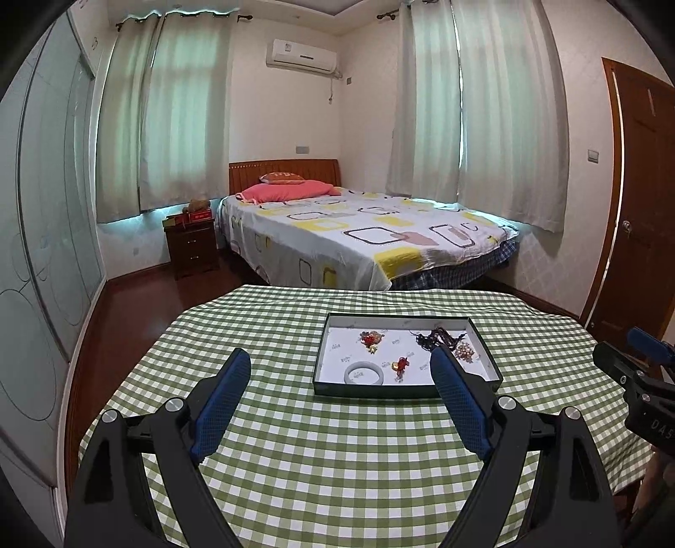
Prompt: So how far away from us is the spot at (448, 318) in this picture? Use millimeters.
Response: 554 millimeters

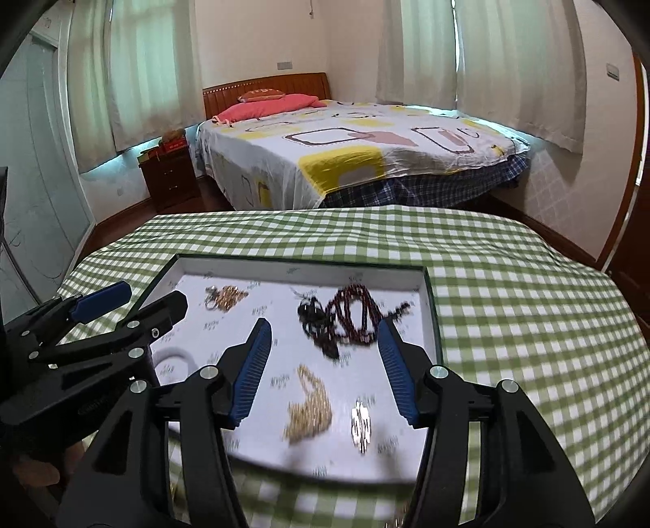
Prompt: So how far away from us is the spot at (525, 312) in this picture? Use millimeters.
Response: 229 millimeters

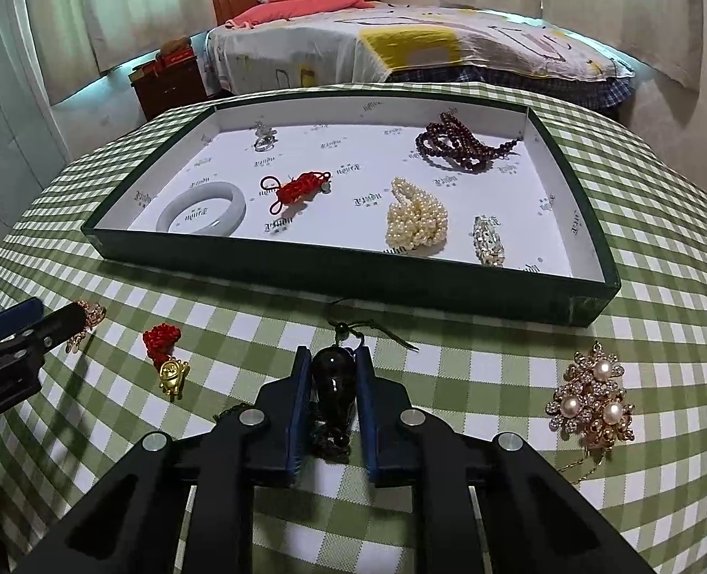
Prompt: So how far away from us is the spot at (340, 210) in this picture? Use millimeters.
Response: 197 millimeters

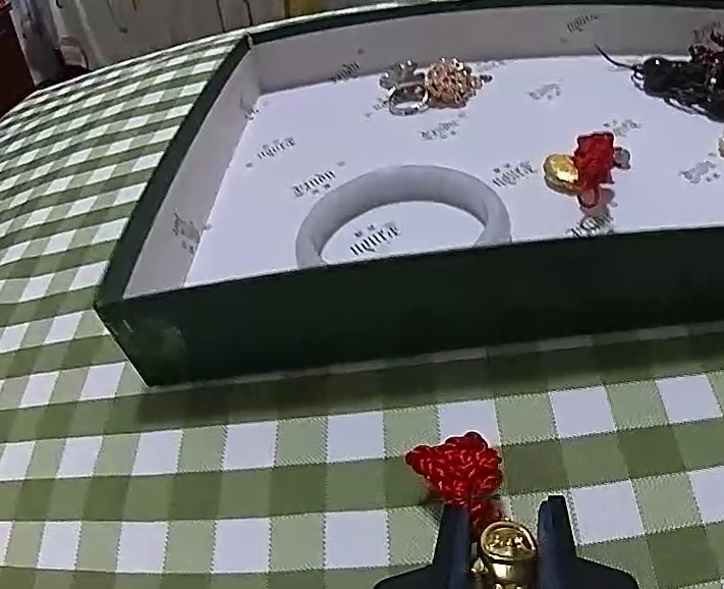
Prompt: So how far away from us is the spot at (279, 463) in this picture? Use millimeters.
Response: 155 millimeters

